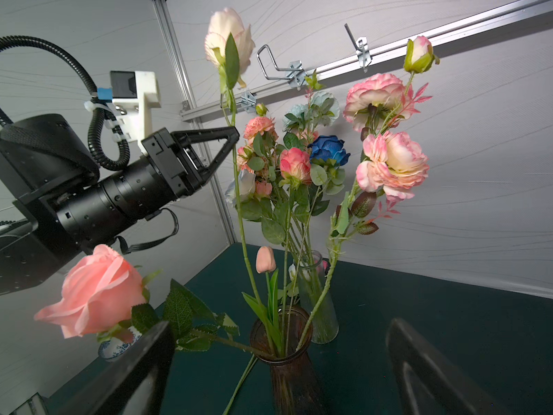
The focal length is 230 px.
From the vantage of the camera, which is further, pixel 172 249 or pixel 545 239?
pixel 172 249

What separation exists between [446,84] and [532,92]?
0.146m

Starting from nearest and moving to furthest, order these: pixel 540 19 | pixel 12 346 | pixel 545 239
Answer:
pixel 540 19
pixel 545 239
pixel 12 346

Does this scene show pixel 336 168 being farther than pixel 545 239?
No

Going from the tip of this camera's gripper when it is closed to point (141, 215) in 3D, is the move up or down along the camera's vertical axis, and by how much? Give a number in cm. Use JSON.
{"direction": "up", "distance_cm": 4.1}

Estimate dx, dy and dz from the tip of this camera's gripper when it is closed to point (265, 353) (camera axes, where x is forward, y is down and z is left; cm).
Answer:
(24.4, 14.9, 1.6)

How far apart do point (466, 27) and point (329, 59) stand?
29.2 centimetres

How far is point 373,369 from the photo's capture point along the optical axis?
0.497 metres

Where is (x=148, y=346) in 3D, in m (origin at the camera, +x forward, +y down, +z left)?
(0.082, 0.045, 0.045)

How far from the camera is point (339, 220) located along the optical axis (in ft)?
0.876

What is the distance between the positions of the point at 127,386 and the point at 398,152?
253mm

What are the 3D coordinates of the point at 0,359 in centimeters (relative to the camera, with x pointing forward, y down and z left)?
(58.2, 34.9, 68.4)

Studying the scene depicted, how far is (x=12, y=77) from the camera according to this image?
60.3cm

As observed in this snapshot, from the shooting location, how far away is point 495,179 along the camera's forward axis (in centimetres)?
52.4

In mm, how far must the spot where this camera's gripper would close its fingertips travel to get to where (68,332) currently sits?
158

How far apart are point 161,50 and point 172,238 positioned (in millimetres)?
704

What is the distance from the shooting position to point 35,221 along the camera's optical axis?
0.761 ft

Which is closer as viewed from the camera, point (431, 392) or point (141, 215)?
point (431, 392)

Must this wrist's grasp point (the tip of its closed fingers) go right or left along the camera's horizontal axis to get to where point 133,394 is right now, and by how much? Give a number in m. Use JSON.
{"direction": "left", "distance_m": 0.045}

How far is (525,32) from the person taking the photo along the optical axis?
421 mm

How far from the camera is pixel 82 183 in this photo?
0.251 meters

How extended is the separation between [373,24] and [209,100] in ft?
2.062

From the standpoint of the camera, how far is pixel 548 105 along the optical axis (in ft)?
1.435

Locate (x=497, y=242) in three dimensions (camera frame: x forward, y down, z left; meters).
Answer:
(0.562, 0.079, -0.533)

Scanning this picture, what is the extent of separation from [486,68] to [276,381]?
681 mm

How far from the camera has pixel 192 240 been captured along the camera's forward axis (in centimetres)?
98.6

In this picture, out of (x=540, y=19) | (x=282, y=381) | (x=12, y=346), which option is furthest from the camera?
(x=12, y=346)
